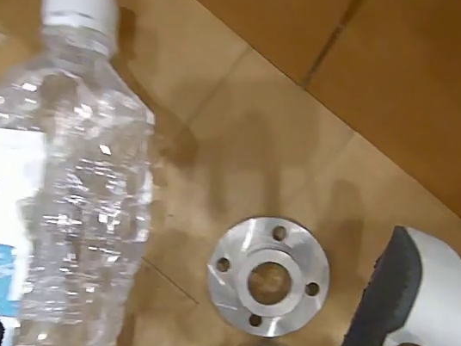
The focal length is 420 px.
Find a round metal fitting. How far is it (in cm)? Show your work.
Position in the image: (280, 244)
Edge pixels: (207, 277), (328, 277)
Apparent size = 328 − 207 = 121 px
Actual size ≈ 5.8 cm
Distance from the camera = focal length × actual size / apparent size = 420 × 5.8 / 121 = 20.1 cm
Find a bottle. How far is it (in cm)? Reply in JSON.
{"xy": [58, 196], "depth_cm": 16.6}
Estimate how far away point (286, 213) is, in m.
0.206
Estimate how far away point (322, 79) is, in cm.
17.5
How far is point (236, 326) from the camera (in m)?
0.205
